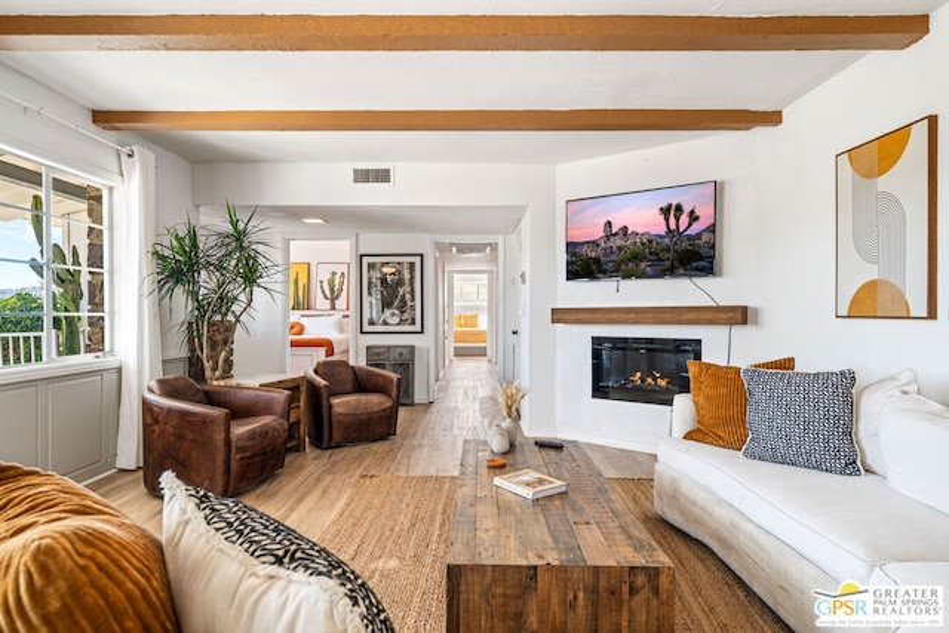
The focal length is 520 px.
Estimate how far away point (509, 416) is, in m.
2.79
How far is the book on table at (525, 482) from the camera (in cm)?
215.4
